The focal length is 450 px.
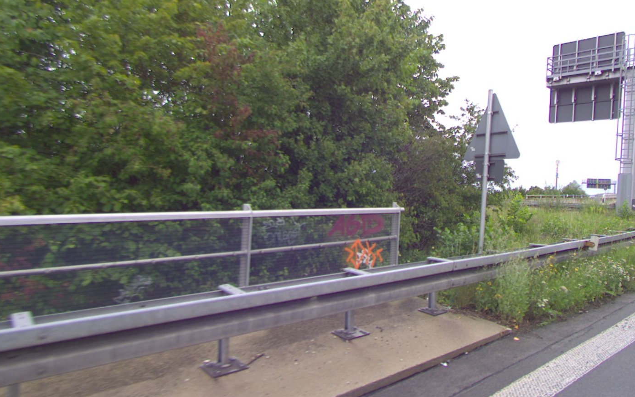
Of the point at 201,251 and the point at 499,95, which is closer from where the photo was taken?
the point at 201,251

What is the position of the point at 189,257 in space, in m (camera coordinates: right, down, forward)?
(-1.58, 0.70, 5.78)

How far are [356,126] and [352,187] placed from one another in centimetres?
105

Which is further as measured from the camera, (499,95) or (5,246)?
(499,95)

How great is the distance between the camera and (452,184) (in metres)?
8.61

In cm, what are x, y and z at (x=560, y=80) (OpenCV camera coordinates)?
(1303, -609, 2321)

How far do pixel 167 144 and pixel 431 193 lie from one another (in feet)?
18.7

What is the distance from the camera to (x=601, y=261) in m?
7.23

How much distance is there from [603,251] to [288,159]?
565 centimetres

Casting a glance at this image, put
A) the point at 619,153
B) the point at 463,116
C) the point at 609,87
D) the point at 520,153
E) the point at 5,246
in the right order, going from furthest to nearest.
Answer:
the point at 609,87 → the point at 619,153 → the point at 463,116 → the point at 520,153 → the point at 5,246

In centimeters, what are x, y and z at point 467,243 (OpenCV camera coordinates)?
(247, 71, 726)

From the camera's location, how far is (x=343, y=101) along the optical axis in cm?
682

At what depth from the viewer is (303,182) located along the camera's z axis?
7.16m

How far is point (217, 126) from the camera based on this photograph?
6115 mm

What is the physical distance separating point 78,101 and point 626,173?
904 inches

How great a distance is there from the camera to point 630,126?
20.4 m

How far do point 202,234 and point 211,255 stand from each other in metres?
0.34

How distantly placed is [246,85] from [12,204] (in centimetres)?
279

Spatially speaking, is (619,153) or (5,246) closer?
(5,246)

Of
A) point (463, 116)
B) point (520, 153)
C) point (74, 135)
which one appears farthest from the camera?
point (463, 116)

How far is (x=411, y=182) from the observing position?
8.61 meters

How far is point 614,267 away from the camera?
6.52m

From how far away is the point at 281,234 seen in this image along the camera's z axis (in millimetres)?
6520
